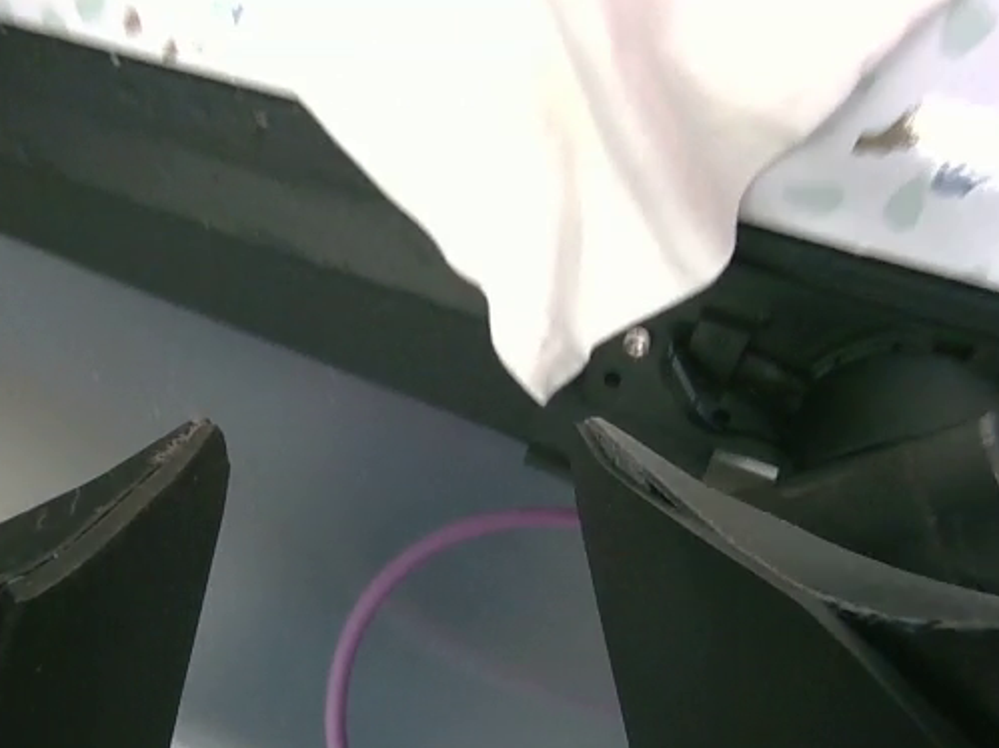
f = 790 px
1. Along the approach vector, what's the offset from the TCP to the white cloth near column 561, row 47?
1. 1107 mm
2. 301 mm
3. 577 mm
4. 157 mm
4
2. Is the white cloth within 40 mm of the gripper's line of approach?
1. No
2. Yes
1
